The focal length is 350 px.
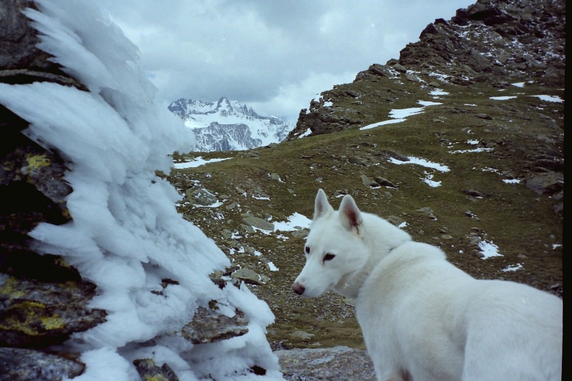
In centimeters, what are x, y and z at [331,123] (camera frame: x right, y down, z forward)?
(713, -1056, 5528)

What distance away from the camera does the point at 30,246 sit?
3607mm

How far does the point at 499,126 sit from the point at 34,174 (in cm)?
5512

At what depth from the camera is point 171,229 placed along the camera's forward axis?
17.6 ft

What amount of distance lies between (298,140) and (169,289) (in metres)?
44.7

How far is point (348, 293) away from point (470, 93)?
84327 mm

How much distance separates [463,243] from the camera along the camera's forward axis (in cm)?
2458

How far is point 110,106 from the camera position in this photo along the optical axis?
4477mm

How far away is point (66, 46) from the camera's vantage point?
4.00 meters

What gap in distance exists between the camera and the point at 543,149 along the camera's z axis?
1575 inches

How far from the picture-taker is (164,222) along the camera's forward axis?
17.6ft

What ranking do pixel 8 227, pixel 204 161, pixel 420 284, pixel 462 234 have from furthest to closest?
pixel 204 161, pixel 462 234, pixel 420 284, pixel 8 227

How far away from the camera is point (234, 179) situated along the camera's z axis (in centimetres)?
2698

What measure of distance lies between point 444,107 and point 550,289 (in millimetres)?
46102

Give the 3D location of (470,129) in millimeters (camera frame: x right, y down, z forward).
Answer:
(24915, -8289, 47438)

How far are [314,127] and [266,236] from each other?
37.5 metres

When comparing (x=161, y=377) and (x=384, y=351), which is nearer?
(x=161, y=377)

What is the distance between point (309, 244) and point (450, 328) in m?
2.61

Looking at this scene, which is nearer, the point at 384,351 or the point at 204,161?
the point at 384,351

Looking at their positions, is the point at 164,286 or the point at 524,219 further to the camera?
the point at 524,219

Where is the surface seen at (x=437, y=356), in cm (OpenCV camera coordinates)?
(154, 168, 356)

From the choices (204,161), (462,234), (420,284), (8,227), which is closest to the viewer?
(8,227)

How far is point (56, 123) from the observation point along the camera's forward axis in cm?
359
